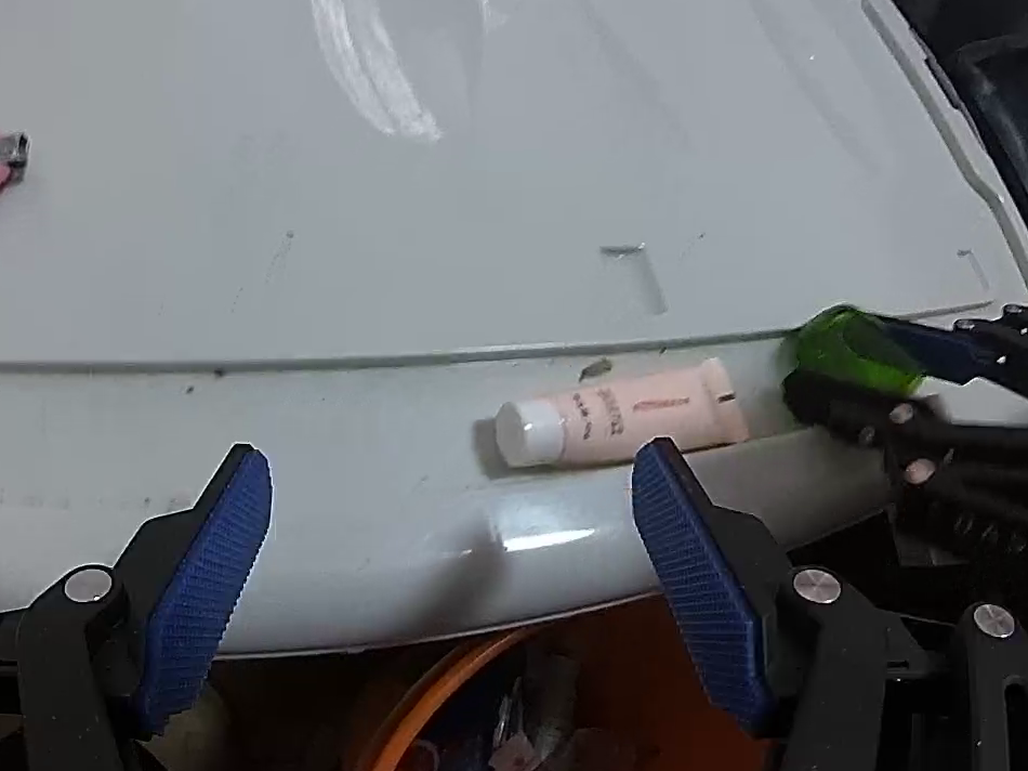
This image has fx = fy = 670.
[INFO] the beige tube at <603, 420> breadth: 2 cm
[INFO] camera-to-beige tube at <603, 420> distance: 17 cm
